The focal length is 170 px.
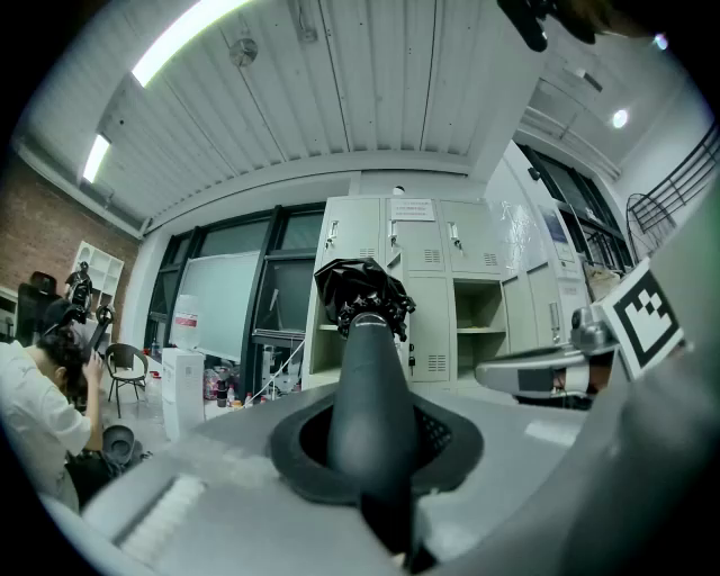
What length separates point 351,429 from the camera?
6.4 cm

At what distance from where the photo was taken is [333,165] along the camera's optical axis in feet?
4.744

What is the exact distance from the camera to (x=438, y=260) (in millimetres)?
679

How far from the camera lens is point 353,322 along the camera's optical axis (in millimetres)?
126

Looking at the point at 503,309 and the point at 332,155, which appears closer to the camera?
the point at 503,309

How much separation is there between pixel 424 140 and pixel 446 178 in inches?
16.38

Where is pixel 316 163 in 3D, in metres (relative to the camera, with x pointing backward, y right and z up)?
(-1.477, -0.476, 1.304)

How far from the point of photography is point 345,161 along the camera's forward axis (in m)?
1.435

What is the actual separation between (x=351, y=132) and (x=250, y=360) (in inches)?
90.13

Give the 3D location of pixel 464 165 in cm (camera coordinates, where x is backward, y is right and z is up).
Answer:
(-126.6, 96.5, 119.0)

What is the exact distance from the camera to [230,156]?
131.3cm

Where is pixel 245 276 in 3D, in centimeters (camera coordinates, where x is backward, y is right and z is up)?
(-163.8, -127.8, 15.4)

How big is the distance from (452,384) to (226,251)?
8.647 ft

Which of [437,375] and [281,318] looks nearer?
[437,375]

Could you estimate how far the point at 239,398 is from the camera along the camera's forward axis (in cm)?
115.2

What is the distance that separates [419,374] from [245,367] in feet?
4.813

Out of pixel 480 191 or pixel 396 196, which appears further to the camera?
pixel 480 191

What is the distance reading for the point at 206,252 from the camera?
6.321ft

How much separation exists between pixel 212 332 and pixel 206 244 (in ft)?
4.635

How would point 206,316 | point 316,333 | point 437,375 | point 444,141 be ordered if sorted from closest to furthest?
1. point 437,375
2. point 316,333
3. point 444,141
4. point 206,316

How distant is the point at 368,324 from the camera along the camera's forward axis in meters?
0.120

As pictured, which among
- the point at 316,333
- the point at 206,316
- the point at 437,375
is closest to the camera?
the point at 437,375

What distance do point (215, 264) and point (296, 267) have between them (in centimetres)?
123.3
